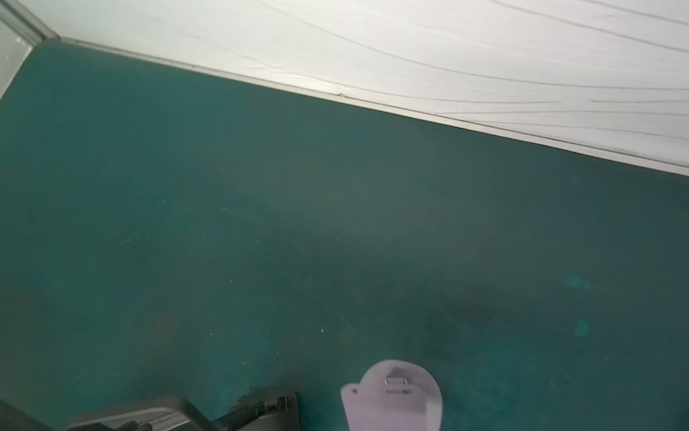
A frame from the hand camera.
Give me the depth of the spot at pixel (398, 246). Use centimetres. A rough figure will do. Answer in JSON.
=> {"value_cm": 39}
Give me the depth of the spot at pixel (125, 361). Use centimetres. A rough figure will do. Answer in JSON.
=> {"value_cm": 42}
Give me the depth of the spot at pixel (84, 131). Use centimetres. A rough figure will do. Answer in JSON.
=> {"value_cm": 57}
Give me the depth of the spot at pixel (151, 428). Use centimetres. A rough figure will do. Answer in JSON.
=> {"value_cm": 21}
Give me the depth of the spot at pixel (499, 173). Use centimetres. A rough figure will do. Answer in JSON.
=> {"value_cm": 40}
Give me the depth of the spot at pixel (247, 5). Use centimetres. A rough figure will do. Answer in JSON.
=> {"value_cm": 43}
